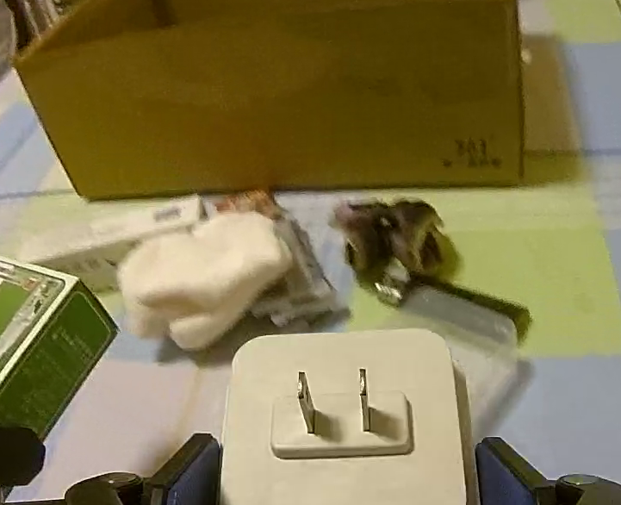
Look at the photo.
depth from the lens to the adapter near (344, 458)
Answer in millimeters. 126 millimeters.
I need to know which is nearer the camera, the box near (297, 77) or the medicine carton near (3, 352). The medicine carton.
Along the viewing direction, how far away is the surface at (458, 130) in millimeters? 385 millimeters.
